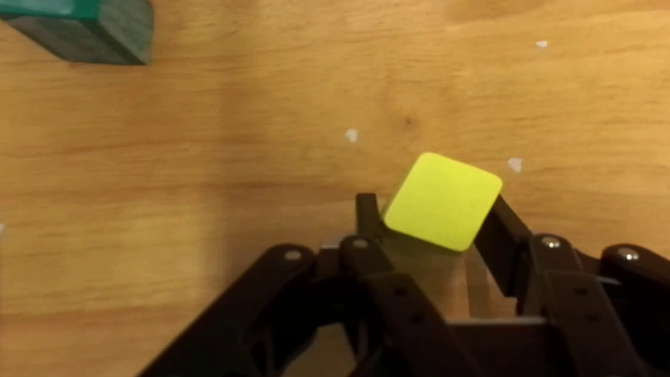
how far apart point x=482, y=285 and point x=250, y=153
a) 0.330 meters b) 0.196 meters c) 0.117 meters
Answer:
c
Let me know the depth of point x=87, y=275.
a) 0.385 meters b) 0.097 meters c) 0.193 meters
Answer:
c
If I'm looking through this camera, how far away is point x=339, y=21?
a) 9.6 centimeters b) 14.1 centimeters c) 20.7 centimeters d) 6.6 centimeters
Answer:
c
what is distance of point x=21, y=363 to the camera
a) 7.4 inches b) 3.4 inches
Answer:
a
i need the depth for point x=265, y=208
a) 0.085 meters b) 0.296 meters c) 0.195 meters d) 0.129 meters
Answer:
c
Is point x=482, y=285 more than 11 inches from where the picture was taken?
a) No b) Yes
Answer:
a
